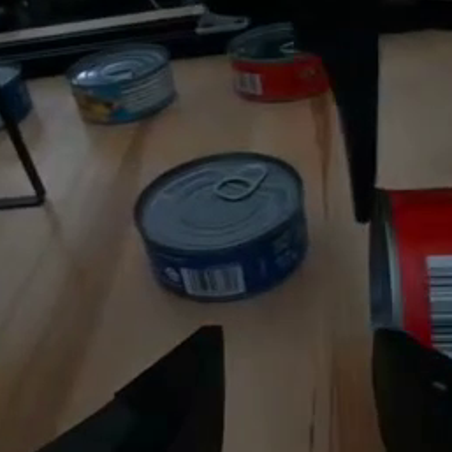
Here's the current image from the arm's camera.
How much jaw opening does the blue-label tin seen at <120, 78> require? About 3.0 inches, judging by the image.
Exceeds 4 inches in width: the blue-labelled tin seen at <218, 210>? Yes or no? No.
Out of the blue-label tin seen at <120, 78> and the blue-labelled tin seen at <218, 210>, which is closer in? The nearer one is the blue-labelled tin.
